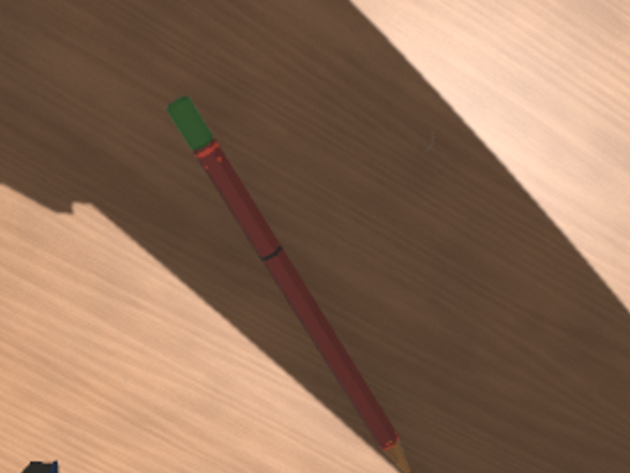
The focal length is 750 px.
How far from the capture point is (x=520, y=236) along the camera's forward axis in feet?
0.744

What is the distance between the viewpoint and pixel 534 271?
231 millimetres

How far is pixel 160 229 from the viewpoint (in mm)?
223

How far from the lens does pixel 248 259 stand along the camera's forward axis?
0.746 feet

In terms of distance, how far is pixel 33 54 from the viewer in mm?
202

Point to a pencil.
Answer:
(285, 275)
